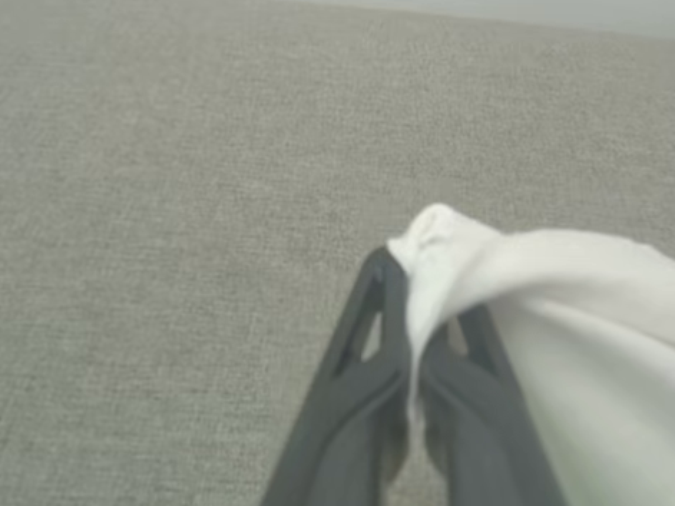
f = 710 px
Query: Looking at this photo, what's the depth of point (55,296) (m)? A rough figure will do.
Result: It's about 0.25 meters away.
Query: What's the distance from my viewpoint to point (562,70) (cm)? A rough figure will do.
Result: 37 centimeters from the camera.
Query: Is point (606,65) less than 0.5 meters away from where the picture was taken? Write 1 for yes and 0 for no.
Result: 1
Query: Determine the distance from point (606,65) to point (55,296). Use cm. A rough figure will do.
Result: ~30 centimeters
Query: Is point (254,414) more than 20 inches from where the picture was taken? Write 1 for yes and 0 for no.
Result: 0
